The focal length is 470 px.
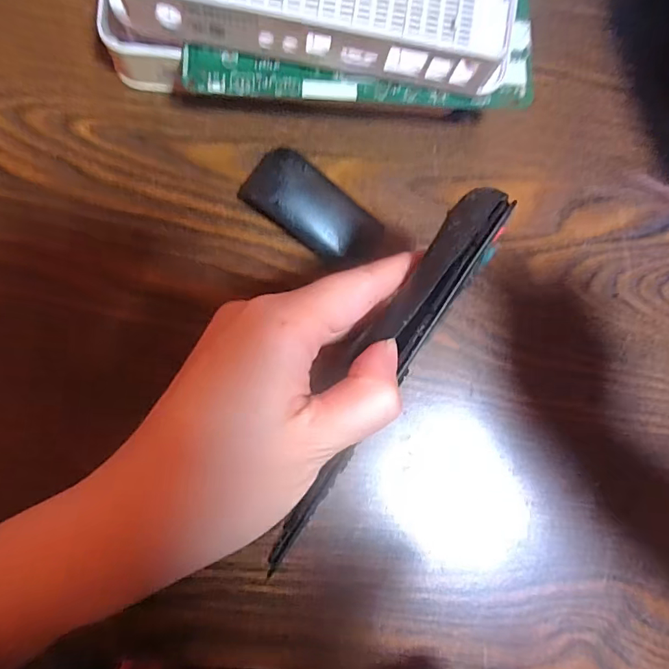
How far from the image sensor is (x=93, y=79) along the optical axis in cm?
23.6

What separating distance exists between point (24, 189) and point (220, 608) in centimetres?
21.4

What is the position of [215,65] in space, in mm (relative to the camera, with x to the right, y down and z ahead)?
(-54, -121, 214)

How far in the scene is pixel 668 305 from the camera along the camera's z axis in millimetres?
257

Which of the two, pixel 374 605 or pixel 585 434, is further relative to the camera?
pixel 585 434

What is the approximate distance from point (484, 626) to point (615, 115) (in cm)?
28.2

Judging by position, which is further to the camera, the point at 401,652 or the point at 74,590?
the point at 401,652

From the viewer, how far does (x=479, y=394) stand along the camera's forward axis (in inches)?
9.54

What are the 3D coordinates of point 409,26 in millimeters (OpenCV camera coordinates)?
(34, -140, 217)

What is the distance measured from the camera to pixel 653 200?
26.3 cm

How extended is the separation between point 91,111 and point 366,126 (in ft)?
0.452

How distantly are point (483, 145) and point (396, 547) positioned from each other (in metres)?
0.215

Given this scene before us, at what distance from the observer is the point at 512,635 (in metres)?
0.227

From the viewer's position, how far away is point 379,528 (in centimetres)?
22.7

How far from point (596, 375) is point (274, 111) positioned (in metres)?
0.219

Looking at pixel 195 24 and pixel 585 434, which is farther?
pixel 585 434

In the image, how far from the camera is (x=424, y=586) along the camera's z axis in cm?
22.5

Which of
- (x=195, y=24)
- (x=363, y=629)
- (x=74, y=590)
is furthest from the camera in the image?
(x=363, y=629)

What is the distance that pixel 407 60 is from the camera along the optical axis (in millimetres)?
217

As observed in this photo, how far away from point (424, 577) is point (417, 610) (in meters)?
0.016

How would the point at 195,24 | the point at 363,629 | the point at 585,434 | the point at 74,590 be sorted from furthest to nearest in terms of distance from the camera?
1. the point at 585,434
2. the point at 363,629
3. the point at 195,24
4. the point at 74,590

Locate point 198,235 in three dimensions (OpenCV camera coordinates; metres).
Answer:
(-0.067, -0.049, 0.233)

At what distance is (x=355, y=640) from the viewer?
0.720 feet
